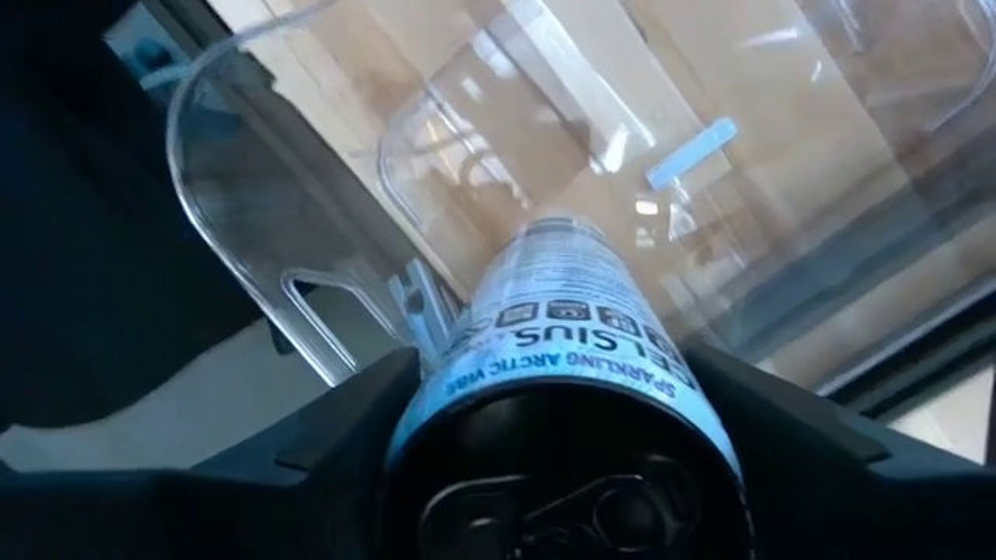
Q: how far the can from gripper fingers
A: 41 mm
